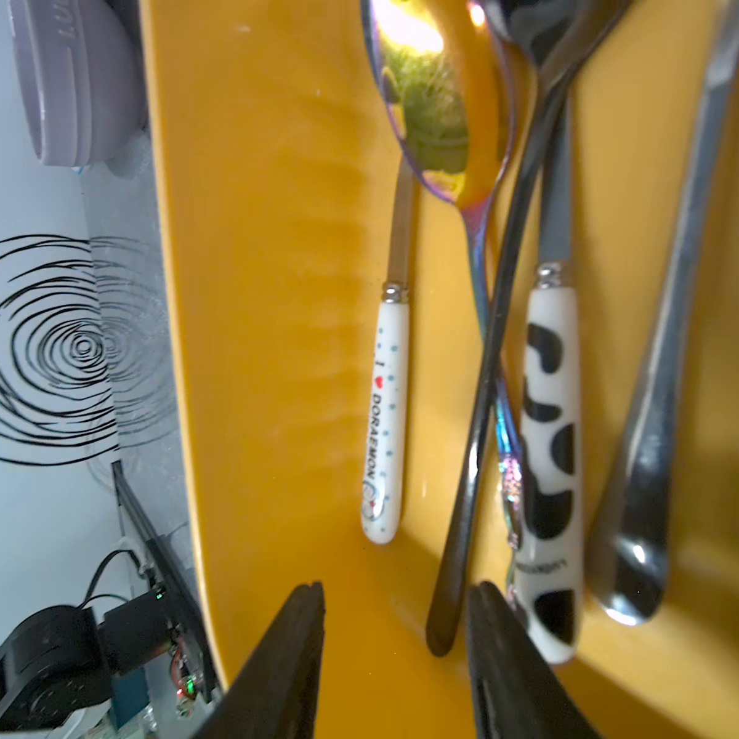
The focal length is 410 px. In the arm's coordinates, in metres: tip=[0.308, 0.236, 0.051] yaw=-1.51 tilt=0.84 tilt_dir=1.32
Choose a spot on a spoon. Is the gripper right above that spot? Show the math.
Spoon: pixel (436, 55)
Where the gripper would land: (497, 529)
Gap right in the image ≈ -0.007 m
Gap up in the image ≈ 0.111 m
Image right, in the arm's axes = (cos(yaw), sin(yaw)) = (cos(-1.51), sin(-1.51)) = (0.061, -0.998)
Image up, in the arm's axes = (-sin(yaw), cos(yaw)) = (0.998, 0.061)
Move = gap right * image right + gap up * image up = -0.007 * (0.061, -0.998) + 0.111 * (0.998, 0.061) = (0.110, 0.014) m
Target = tip + move = (0.308, 0.236) + (0.110, 0.014) = (0.418, 0.250) m
Length of the move = sqrt(0.110^2 + 0.014^2) = 0.111 m
Lined up (within 0.02 m)? 0.111 >= 0.02, so no
